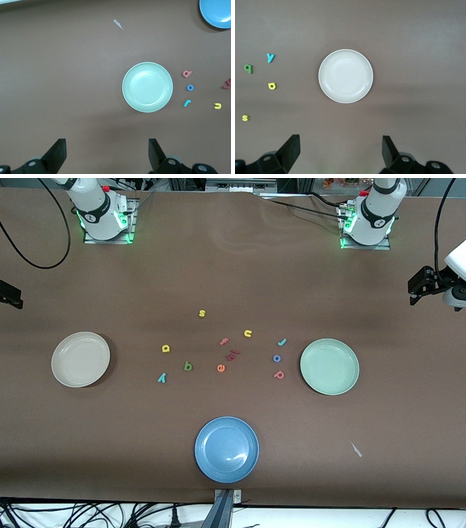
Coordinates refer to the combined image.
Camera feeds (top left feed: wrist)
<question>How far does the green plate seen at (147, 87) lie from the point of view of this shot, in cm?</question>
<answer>56.6</answer>
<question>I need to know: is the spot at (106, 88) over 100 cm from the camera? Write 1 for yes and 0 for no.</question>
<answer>0</answer>
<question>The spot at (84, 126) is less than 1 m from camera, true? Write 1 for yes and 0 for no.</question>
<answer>1</answer>
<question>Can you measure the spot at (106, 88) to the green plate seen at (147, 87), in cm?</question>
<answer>16.9</answer>
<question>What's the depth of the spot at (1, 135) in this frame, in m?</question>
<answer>0.611</answer>
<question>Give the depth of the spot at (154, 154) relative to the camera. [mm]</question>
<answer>125</answer>
